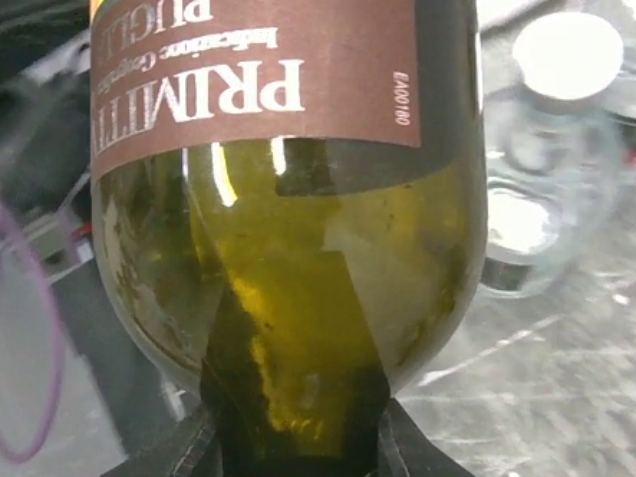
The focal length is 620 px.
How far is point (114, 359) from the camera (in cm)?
48.9
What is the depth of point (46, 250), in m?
0.509
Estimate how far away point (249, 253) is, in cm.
9.6
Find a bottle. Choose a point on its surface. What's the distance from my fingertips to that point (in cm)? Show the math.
Where the fingertips would meet: at (303, 399), depth ≈ 14.9 cm
Bottle: at (287, 151), depth ≈ 9.2 cm
Ahead = object depth - fingertip depth = 9.2 - 14.9 = -5.7 cm
Right of the fingertips ≈ 0.0 cm
Down from the fingertips ≈ -4.4 cm
Straight-line distance = √(ahead² + right² + down²) = √((-5.7)² + 0.0² + (-4.4)²) = 7.2 cm
